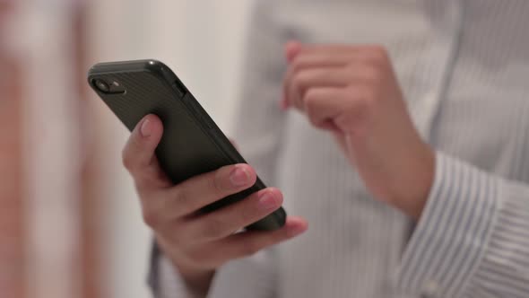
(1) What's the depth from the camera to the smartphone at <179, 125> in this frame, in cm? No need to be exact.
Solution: 50 cm.
